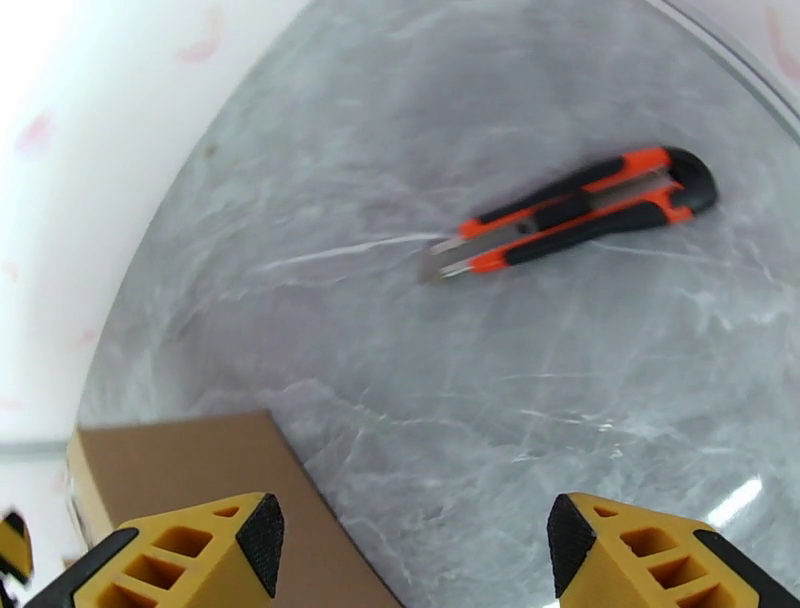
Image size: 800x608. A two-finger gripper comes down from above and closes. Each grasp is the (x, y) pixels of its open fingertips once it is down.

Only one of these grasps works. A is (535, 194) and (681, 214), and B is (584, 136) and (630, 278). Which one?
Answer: B

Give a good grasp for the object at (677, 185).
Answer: [[558, 165], [586, 267]]

